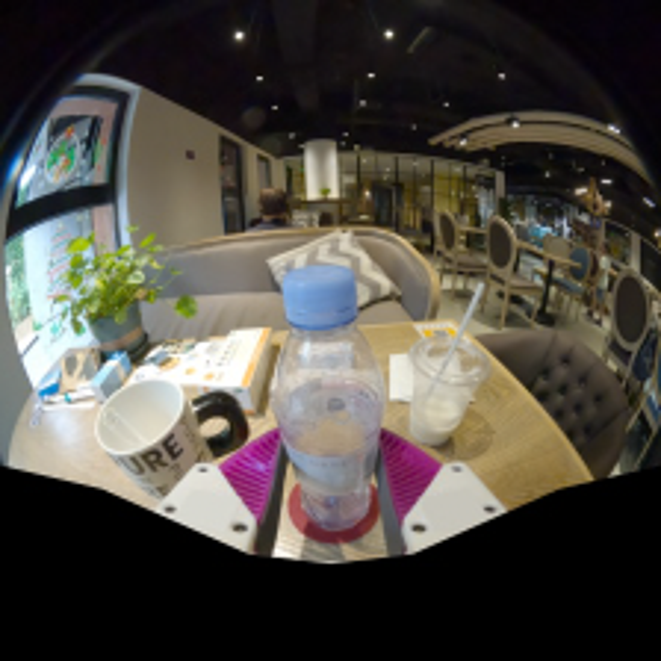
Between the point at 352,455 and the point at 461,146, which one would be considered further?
the point at 461,146

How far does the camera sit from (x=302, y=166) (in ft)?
17.997

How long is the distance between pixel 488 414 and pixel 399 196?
6268 millimetres

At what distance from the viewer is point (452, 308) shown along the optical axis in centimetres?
257.9

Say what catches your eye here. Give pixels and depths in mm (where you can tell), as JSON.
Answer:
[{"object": "clear plastic water bottle", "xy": [329, 399]}, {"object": "empty clear glass", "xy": [444, 379]}, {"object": "open magazine", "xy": [213, 361], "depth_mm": 348}, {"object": "potted green plant", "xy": [113, 287]}, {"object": "white mug", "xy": [143, 432], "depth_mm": 176}, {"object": "wooden table", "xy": [520, 444], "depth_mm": 238}]

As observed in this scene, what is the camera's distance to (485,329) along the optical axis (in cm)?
214.2

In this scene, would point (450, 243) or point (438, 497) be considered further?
point (450, 243)

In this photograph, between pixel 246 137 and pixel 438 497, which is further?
pixel 246 137

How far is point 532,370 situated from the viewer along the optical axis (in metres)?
0.617

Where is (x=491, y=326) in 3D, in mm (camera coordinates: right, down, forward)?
(1564, -30, 2187)

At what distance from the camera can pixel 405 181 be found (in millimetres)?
5273

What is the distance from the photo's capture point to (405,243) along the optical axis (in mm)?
1202

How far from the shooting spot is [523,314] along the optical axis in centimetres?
240.0

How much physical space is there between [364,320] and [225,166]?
3.676 meters

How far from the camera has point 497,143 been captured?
128.04 inches

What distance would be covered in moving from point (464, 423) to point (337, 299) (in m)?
0.299

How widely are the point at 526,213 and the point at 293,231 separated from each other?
681.5 cm

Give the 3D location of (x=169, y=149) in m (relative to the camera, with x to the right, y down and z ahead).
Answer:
(-1.522, -1.687, 1.554)
